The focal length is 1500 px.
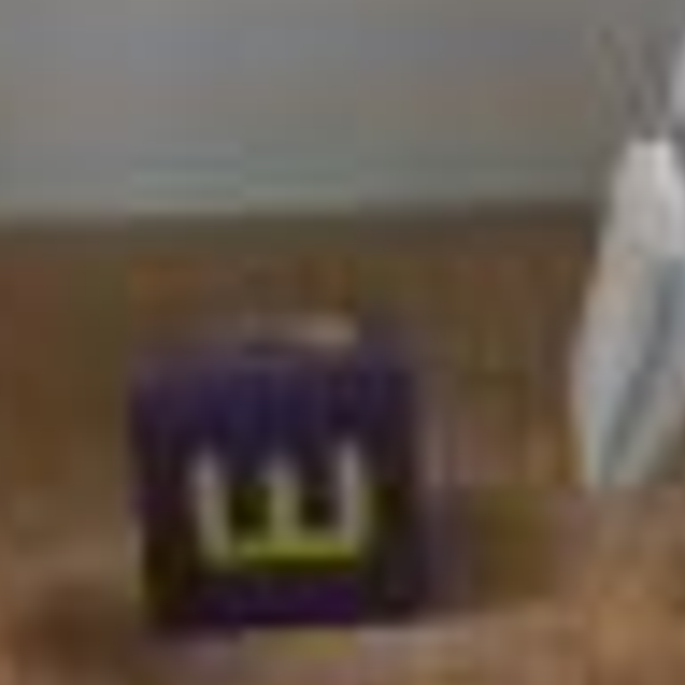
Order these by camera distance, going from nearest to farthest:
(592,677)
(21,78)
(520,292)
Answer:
(592,677)
(520,292)
(21,78)

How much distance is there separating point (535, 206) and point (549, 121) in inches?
1.04

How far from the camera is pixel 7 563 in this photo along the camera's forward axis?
0.196 metres

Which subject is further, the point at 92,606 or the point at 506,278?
the point at 506,278

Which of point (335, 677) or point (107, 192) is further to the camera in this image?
point (107, 192)

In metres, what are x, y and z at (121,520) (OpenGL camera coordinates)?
(-0.031, -0.025, -0.207)

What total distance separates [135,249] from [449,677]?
0.222 m

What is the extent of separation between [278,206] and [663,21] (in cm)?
11.1

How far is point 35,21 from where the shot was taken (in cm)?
40.1

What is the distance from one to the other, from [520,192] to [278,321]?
0.234m

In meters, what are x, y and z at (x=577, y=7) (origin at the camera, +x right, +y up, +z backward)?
(0.061, 0.088, -0.400)

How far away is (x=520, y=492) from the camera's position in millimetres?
211

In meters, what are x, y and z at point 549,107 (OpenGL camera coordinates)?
(0.055, 0.063, -0.407)

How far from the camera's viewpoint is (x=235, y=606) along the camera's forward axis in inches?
6.84

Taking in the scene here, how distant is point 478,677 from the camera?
6.41 inches

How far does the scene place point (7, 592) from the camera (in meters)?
0.188

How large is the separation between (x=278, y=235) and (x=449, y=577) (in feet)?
0.674

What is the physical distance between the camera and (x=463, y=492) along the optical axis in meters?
0.212

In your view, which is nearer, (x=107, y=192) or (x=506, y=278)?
(x=506, y=278)

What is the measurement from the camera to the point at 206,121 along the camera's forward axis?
0.407 meters

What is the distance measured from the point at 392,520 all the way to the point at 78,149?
0.848ft

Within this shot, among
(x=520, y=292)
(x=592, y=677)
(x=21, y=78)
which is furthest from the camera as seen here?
(x=21, y=78)

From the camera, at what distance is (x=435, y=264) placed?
0.345 meters
